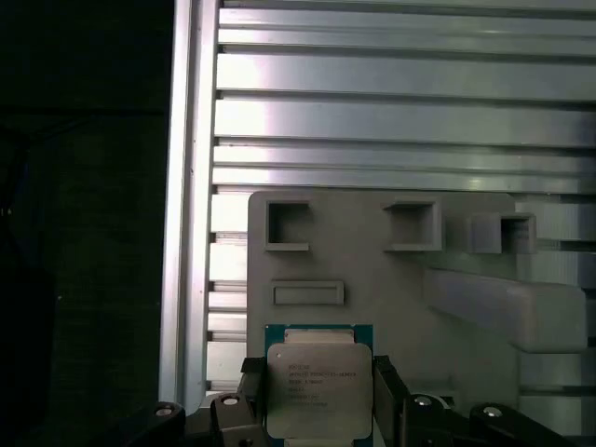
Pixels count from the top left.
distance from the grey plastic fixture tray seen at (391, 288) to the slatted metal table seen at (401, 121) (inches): 5.5
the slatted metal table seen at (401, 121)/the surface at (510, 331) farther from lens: slatted metal table seen at (401, 121)
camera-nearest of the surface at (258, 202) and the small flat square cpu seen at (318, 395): small flat square cpu seen at (318, 395)
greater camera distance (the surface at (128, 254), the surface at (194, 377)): surface at (128, 254)
